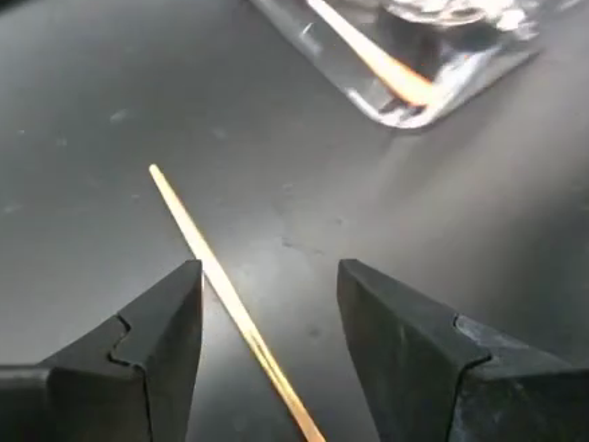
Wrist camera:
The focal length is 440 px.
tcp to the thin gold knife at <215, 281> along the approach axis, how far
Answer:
8 centimeters
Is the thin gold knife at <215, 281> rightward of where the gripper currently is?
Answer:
no
